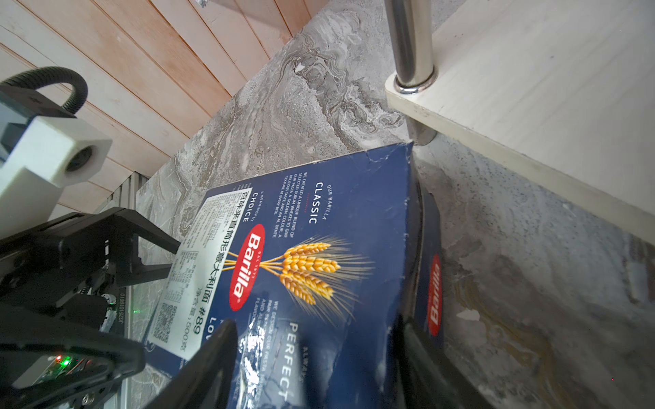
Is the narrower blue Barilla pack positioned less than 3.8 inches from the arm's fingertips? Format: JSON
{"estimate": true}
